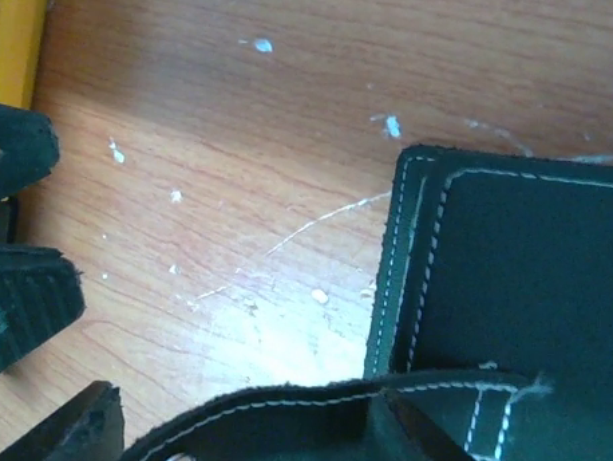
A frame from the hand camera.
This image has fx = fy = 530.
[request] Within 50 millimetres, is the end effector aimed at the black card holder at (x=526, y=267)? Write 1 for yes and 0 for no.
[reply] 0
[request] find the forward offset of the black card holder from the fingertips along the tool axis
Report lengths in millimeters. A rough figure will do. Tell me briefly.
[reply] 28 millimetres forward.
